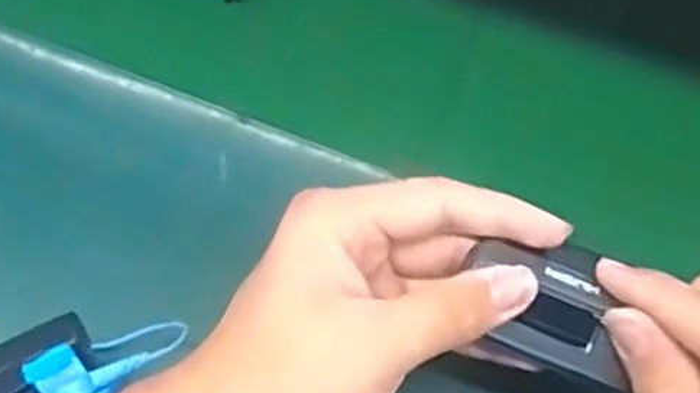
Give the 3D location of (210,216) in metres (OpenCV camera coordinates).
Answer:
(-0.072, 0.010, 0.448)

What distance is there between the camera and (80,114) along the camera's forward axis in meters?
0.457

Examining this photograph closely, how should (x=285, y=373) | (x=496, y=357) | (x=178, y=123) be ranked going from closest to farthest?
(x=285, y=373), (x=496, y=357), (x=178, y=123)

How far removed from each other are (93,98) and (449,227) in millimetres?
221

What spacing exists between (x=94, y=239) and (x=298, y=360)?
0.561ft

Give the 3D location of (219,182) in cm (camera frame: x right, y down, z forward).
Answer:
(-6.9, -0.7, 45.3)

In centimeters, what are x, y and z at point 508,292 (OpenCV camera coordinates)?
(5.5, 3.4, 33.1)

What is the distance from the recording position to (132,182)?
0.447 meters

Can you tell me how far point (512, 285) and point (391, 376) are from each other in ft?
0.186

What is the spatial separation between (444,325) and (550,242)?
56 millimetres

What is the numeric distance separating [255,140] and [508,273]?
0.577 feet

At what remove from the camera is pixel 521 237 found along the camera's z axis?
13.45 inches

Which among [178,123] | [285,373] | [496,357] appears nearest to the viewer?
[285,373]

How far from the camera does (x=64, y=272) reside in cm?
42.6

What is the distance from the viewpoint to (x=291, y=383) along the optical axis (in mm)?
308

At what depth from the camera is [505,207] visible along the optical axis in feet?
1.108

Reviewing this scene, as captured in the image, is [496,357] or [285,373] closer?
[285,373]

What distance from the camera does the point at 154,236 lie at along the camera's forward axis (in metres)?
0.441

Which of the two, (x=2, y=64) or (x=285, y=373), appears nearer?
(x=285, y=373)

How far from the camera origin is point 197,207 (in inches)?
17.65

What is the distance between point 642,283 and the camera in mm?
333

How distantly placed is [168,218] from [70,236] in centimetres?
5.1
